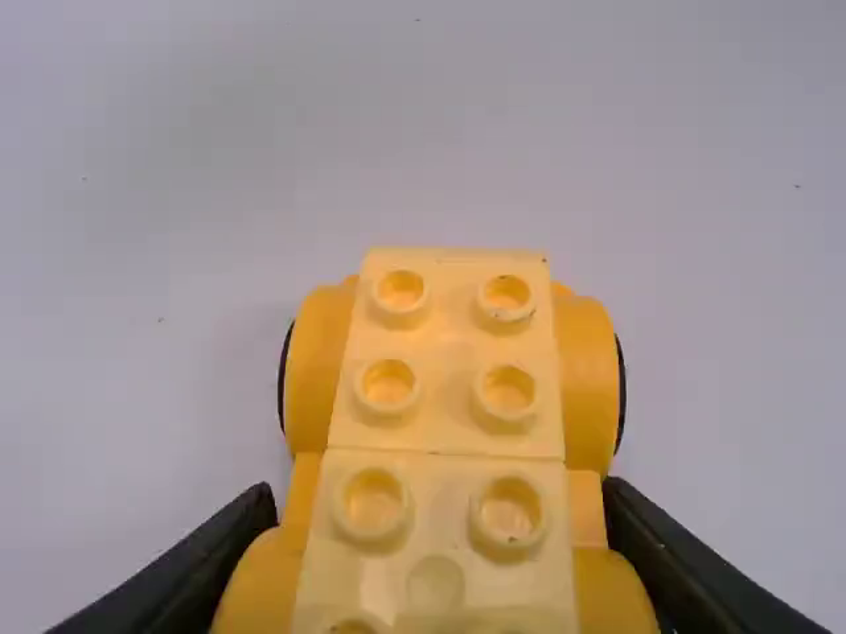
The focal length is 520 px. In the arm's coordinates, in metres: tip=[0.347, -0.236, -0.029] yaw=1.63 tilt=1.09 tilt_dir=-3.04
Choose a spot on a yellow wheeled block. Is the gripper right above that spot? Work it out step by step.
Yellow wheeled block: pixel (451, 428)
Where the gripper would land: (436, 509)
Gap right in the image ≈ 0.004 m
Gap up in the image ≈ 0.002 m
Image right, in the arm's axes = (cos(yaw), sin(yaw)) = (cos(1.63), sin(1.63)) = (-0.059, 0.998)
Image up, in the arm's axes = (-sin(yaw), cos(yaw)) = (-0.998, -0.059)
Move = gap right * image right + gap up * image up = 0.004 * (-0.059, 0.998) + 0.002 * (-0.998, -0.059) = (-0.002, 0.004) m
Goal = tip + move = (0.347, -0.236) + (-0.002, 0.004) = (0.345, -0.232) m
Length of the move = sqrt((-0.002)^2 + 0.004^2) = 0.004 m
Lined up (within 0.02 m)? 0.004 < 0.02, so yes
